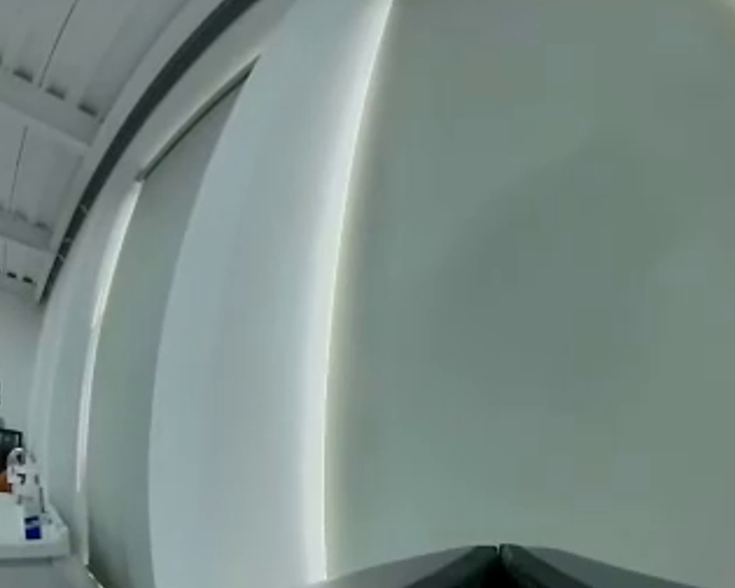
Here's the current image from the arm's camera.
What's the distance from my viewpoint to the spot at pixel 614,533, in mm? 233 millimetres
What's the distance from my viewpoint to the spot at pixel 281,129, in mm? 717 millimetres
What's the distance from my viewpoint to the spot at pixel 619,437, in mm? 269 millimetres
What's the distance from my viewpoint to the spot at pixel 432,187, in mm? 572 millimetres
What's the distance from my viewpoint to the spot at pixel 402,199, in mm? 603 millimetres
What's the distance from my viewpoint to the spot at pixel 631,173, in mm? 371 millimetres
